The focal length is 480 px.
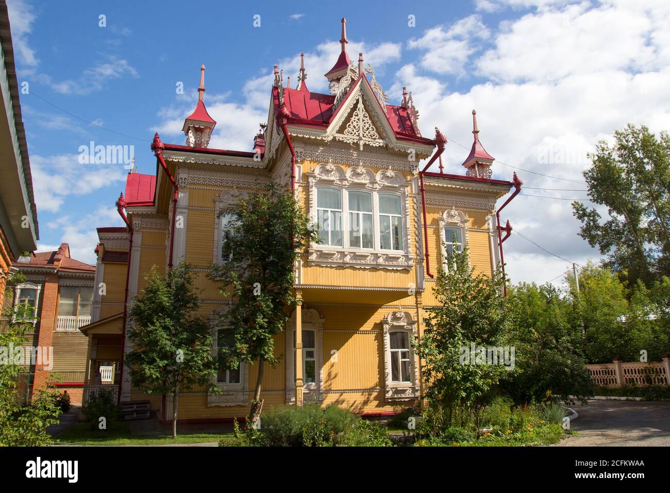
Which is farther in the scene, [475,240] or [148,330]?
[475,240]

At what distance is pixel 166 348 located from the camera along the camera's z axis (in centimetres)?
1389

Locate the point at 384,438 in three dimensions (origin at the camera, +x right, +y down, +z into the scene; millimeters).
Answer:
(1124, 4371, 11031)

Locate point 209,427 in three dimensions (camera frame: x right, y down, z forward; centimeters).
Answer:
(-409, 589, 1576)

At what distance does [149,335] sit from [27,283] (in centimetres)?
2035

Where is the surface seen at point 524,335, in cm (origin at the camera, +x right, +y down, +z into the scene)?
(619, 290, 1574)

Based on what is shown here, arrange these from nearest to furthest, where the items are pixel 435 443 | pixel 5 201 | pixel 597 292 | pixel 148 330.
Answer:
pixel 5 201, pixel 435 443, pixel 148 330, pixel 597 292

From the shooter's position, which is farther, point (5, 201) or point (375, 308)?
point (375, 308)

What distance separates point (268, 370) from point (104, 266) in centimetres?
1111

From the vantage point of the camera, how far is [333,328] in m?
17.7

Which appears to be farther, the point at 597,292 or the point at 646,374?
the point at 597,292

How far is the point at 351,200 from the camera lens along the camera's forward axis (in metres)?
16.7

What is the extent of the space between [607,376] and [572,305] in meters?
6.22

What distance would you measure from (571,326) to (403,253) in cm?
1532

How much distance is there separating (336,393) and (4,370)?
37.6ft

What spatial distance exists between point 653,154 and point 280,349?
2793 centimetres

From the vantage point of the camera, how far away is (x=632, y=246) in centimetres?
3356

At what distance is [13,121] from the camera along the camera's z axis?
6.25m

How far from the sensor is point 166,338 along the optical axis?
1414 cm

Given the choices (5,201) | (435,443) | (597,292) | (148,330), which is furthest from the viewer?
(597,292)

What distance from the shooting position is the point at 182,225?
56.7 ft

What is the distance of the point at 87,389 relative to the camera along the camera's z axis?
1992 cm

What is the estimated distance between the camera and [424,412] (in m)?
13.2
